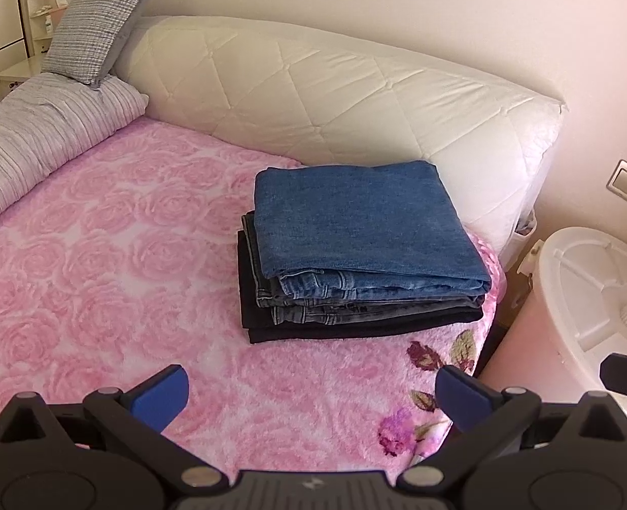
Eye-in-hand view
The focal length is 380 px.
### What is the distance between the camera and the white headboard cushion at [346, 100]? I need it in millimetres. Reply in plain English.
From the lens, the white headboard cushion at [346, 100] is about 705 mm away.

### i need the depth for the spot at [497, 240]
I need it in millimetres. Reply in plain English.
The depth of the spot at [497, 240] is 720 mm.

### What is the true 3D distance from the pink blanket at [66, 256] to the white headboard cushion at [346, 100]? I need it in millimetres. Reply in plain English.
Going straight from the pink blanket at [66, 256] to the white headboard cushion at [346, 100] covers 625 mm.

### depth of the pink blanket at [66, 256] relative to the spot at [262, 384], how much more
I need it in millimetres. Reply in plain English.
Seen from the camera, the pink blanket at [66, 256] lies further off than the spot at [262, 384] by about 143 mm.

